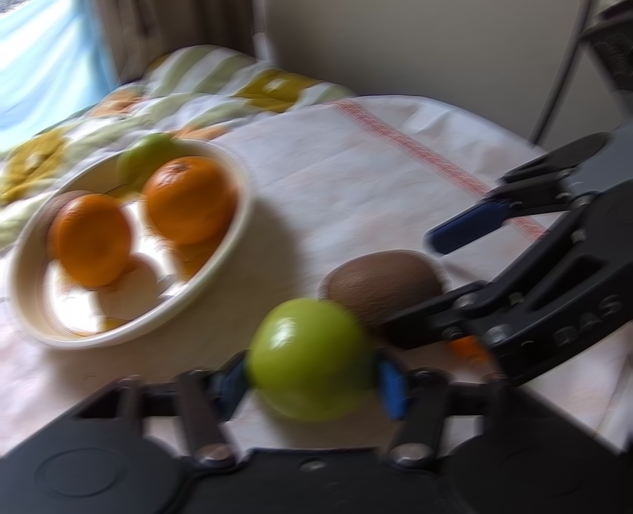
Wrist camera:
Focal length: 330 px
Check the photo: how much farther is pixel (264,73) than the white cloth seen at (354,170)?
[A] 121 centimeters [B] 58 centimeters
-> B
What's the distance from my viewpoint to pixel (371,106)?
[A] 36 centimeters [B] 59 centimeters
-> A
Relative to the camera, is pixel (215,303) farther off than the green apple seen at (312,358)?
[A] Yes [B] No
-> A
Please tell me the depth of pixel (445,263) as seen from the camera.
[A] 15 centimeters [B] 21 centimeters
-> B
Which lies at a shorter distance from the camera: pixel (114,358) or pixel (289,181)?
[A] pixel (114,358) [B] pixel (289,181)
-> A
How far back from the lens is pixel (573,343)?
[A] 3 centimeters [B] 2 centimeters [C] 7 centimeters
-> C
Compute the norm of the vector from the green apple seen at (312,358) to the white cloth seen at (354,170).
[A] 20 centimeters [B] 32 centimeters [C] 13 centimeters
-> A
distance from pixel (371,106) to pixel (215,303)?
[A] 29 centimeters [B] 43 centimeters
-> A
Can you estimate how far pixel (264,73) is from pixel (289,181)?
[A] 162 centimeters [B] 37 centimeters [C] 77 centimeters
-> C
